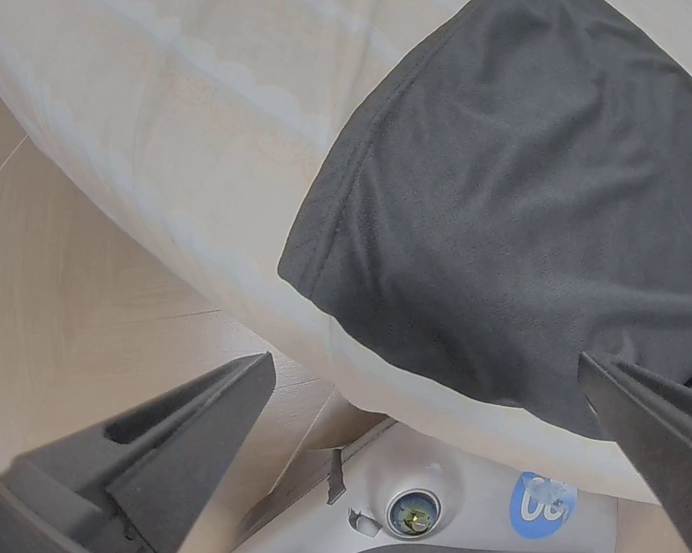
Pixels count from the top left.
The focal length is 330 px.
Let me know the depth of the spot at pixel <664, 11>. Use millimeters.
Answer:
Maybe 235 millimeters.
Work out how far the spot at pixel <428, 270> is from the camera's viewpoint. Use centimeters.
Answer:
Around 15.0 centimeters.
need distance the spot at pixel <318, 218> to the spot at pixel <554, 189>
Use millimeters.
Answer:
Around 135 millimeters.
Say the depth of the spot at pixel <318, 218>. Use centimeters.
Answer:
14.9 centimeters or so.
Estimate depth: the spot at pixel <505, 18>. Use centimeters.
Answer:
The spot at pixel <505, 18> sits about 17.6 centimeters away.
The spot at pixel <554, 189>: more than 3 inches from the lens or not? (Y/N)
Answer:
Y.
